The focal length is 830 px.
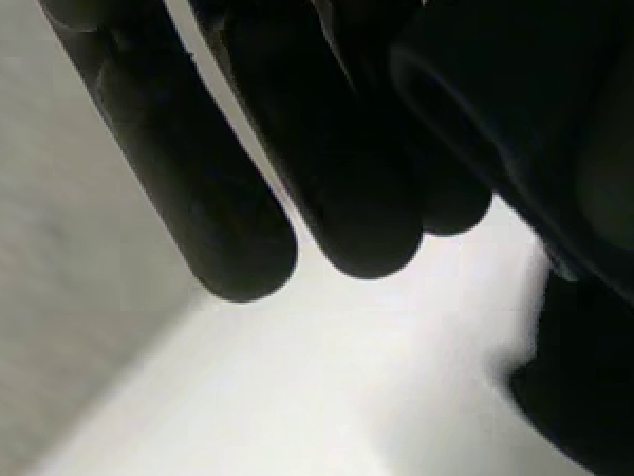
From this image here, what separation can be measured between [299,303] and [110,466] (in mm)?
150

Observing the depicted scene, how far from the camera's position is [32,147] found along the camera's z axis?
1.831ft

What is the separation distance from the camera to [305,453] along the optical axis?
40.7cm

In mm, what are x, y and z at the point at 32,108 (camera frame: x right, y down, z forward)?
(-173, -79, 555)

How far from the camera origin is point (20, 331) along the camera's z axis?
57.1 cm

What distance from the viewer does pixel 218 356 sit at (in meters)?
0.52

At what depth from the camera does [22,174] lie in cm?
55.9

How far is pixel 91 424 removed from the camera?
0.57m

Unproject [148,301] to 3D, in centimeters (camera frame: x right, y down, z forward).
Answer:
(-11.1, 4.4, 58.5)

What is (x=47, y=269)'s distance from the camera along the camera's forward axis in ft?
1.87

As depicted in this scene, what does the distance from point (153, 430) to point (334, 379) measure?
0.472 feet

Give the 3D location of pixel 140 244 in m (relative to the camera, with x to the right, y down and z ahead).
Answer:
(-0.114, 0.005, 0.579)

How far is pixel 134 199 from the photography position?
22.62 inches

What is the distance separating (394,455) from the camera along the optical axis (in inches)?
14.28

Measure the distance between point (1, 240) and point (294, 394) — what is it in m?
0.23
